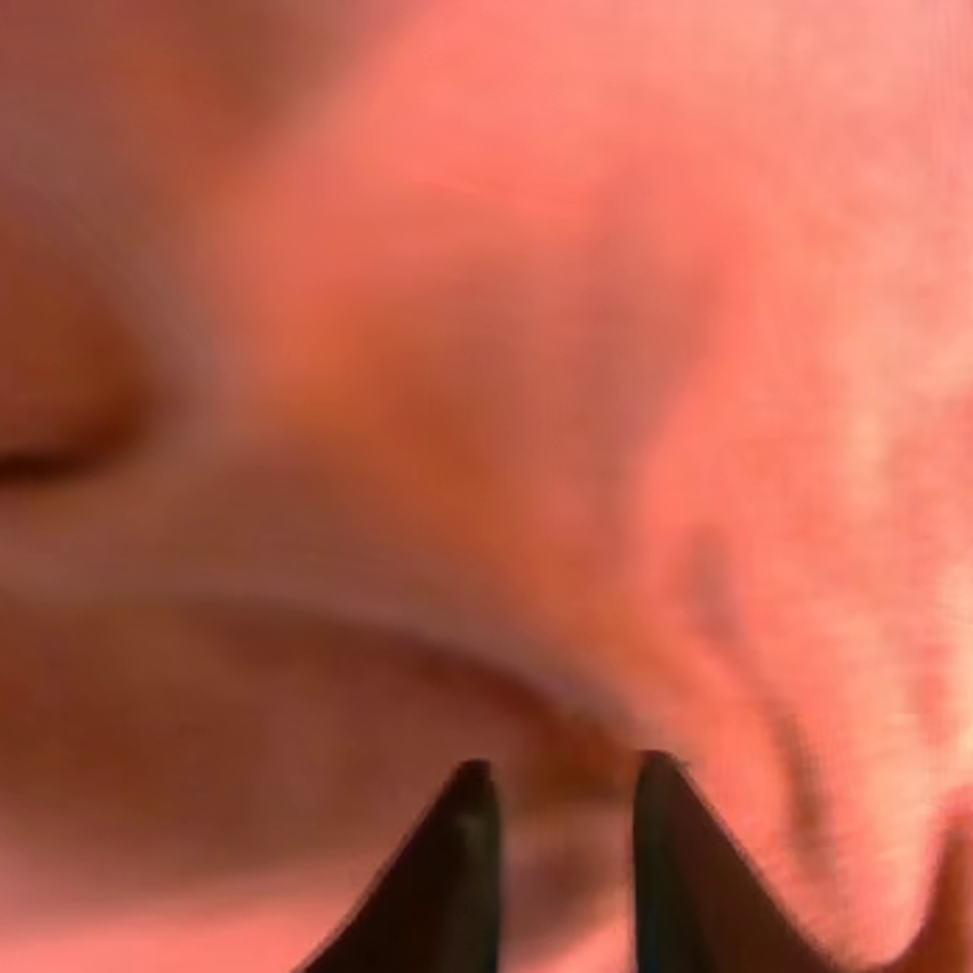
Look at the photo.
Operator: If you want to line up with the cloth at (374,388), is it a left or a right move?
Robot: Left
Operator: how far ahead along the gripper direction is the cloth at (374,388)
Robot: About 0.9 inches
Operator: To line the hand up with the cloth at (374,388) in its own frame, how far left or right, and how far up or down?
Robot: 0.8 inches to the left, 1.6 inches up
